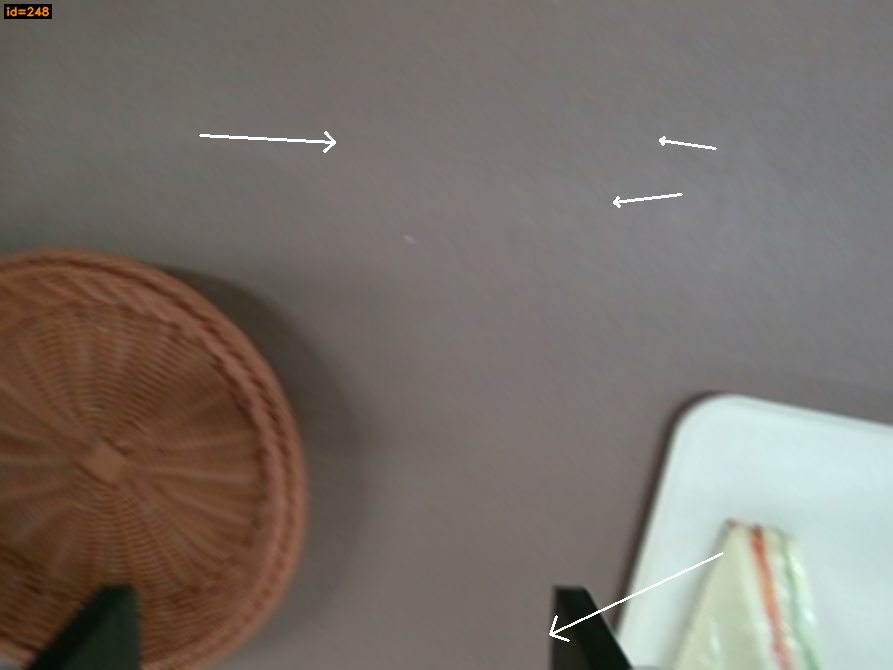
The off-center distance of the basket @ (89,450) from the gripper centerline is 0.203 m to the left.
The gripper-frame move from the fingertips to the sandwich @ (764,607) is 0.248 m to the right, 0.148 m down and 0.268 m forward.
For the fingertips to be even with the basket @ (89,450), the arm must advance 0.320 m.
